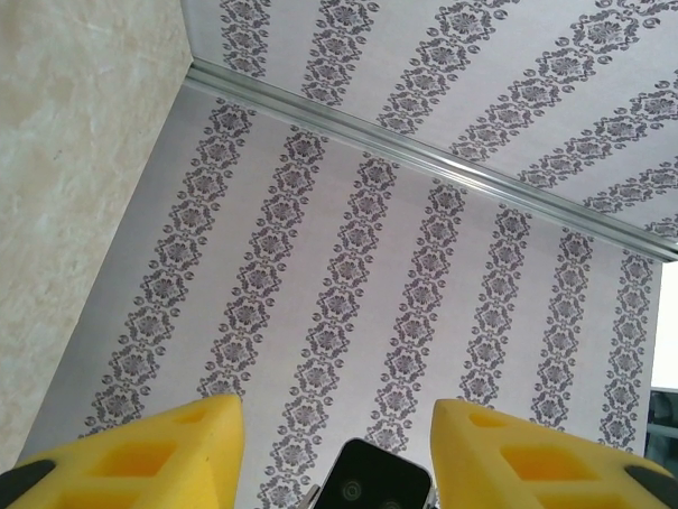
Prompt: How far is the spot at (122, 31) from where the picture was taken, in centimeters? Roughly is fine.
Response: 43

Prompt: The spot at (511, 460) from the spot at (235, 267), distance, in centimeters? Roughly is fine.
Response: 66

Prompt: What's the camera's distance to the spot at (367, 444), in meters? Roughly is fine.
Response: 0.19

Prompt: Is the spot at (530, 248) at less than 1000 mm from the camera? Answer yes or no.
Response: yes

